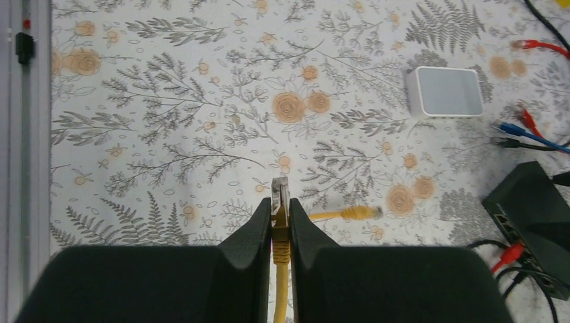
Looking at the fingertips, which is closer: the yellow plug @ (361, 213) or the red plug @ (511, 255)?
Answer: Looks like the yellow plug.
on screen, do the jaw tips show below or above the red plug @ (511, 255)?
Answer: In the picture, the jaw tips are above the red plug @ (511, 255).
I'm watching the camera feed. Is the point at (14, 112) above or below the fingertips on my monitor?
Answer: The point at (14, 112) appears above the fingertips in the image.
